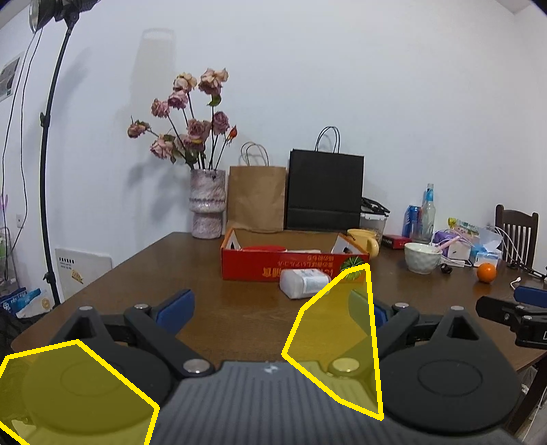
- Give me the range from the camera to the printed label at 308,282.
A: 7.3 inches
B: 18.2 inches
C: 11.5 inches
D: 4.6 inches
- B
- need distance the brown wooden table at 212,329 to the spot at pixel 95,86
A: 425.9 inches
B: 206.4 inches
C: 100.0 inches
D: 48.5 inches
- D
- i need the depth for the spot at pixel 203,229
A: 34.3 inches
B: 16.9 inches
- A
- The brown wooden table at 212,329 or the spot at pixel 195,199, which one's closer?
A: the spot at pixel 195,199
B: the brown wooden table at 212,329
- B
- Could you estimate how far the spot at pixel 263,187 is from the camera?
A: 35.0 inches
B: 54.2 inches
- A
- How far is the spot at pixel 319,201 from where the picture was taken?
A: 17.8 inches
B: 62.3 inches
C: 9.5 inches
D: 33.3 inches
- D
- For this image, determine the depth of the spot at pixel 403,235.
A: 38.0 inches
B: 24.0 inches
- A
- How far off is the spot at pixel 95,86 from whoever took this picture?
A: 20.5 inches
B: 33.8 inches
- B
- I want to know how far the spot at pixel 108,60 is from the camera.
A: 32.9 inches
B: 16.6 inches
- A
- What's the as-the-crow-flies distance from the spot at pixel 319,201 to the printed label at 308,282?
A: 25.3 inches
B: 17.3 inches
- B
